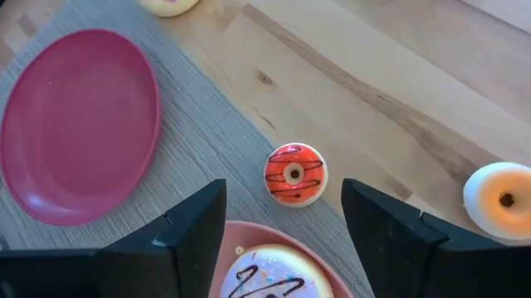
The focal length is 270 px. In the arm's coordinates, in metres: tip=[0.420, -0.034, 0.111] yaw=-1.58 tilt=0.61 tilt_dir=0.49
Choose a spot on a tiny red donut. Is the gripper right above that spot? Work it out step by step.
Tiny red donut: pixel (292, 175)
Going straight down, the gripper lands at: (321, 194)
Error right in the image ~ -0.022 m
Error up in the image ~ 0.015 m
Image right, in the arm's axes = (cos(yaw), sin(yaw)) = (cos(-1.58), sin(-1.58)) = (-0.009, -1.000)
Image up, in the arm's axes = (-sin(yaw), cos(yaw)) = (1.000, -0.009)
Move = error right * image right + error up * image up = -0.022 * (-0.009, -1.000) + 0.015 * (1.000, -0.009) = (0.015, 0.022) m
New position = tip + move = (0.420, -0.034) + (0.015, 0.022) = (0.435, -0.012) m
Length of the move = sqrt(0.015**2 + 0.022**2) = 0.027 m
Lined up (within 0.02 m)? 0.027 >= 0.02, so no
